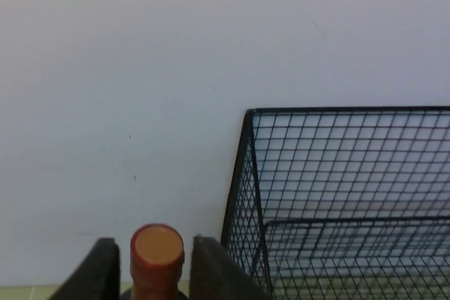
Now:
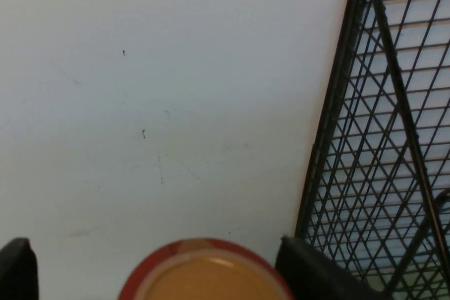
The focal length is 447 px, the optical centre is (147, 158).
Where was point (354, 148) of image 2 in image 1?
[250, 199]
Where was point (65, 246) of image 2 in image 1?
[76, 242]
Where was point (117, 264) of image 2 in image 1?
hidden
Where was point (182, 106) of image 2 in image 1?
[155, 168]
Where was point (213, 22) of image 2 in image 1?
[174, 129]
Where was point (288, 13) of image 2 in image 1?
[212, 128]
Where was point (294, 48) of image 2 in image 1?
[215, 144]
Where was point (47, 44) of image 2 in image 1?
[88, 132]
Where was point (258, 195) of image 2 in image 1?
[196, 221]
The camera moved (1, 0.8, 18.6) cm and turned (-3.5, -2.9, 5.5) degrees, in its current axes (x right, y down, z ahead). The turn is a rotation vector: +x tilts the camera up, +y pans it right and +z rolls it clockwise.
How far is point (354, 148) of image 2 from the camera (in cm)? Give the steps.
Same point in image 1: (250, 199)
Lens distortion: small
Corrected for the turn = (250, 199) rotated by (3.5, 2.9, -5.5) degrees = (276, 161)
Disparity in x = 276 - 354 = -78 px
Pixels from centre = 276 - 147 = 129 px
Depth = (focal length × move right - pixels from centre × move ahead) / disparity = (447 × 1 - 129 × 18.6) / (-78) = (447 - 2399.4) / (-78) = -1952.4 / (-78) = 25.0 cm
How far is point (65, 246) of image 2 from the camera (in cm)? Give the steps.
Same point in image 1: (76, 242)
Lens distortion: small
Corrected for the turn = (76, 242) rotated by (3.5, 2.9, -5.5) degrees = (107, 219)
Disparity in x = 107 - 65 = 42 px
Pixels from centre = 107 - 147 = -40 px
Depth = (focal length × move right - pixels from centre × move ahead) / disparity = (447 × 1 - (-40) × 18.6) / 42 = (447 - (-744)) / 42 = 1191 / 42 = 28.4 cm
